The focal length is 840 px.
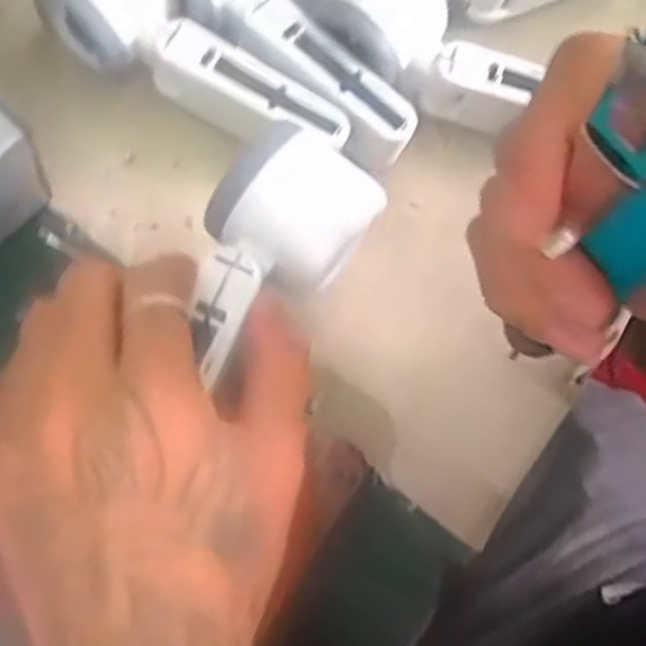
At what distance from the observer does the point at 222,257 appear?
307 mm

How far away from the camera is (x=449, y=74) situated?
39.7 cm

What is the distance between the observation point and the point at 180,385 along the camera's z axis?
0.25 meters

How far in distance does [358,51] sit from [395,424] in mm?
176

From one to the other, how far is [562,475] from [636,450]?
4.5cm

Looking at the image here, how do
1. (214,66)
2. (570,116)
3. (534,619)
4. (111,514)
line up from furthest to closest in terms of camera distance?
(534,619), (214,66), (111,514), (570,116)

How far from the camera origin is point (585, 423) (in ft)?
1.74

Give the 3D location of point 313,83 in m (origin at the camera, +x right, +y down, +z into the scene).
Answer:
(-0.005, -0.113, 0.391)

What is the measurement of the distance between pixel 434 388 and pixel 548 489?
158 mm

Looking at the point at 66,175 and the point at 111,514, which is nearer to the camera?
the point at 111,514

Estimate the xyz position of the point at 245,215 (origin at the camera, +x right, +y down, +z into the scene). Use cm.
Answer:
(-3.0, -4.1, 31.6)

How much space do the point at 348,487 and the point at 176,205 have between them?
0.524 feet

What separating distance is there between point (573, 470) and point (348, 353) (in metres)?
0.20

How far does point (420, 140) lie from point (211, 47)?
0.12 meters

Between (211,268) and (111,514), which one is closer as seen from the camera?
(111,514)

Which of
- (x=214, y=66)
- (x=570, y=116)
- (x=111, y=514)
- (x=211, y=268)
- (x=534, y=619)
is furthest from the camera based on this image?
(x=534, y=619)

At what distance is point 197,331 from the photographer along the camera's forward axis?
0.964 ft

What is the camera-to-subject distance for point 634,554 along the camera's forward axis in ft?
1.76

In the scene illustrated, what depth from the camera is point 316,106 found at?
39.1cm

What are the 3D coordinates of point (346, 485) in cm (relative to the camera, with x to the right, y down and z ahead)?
(0.8, 6.3, 34.5)

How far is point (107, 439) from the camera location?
231 millimetres

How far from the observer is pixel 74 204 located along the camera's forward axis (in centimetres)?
40.3

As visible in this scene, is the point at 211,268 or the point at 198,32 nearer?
the point at 211,268
